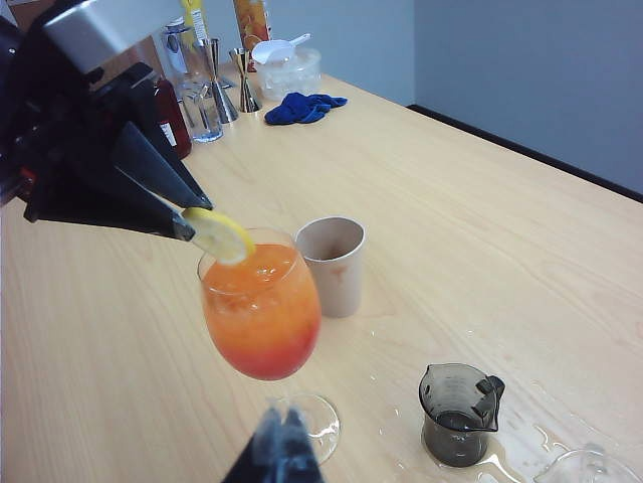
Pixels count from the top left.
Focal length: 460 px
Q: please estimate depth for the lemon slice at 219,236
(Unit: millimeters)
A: Somewhere near 292 millimeters.
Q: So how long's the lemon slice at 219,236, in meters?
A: close to 0.049 meters
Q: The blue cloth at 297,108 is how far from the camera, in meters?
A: About 0.963 meters from the camera.
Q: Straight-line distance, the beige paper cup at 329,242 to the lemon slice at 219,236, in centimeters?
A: That's roughly 23.2 centimeters.
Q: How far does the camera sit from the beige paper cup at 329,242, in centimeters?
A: Looks like 51.4 centimeters.
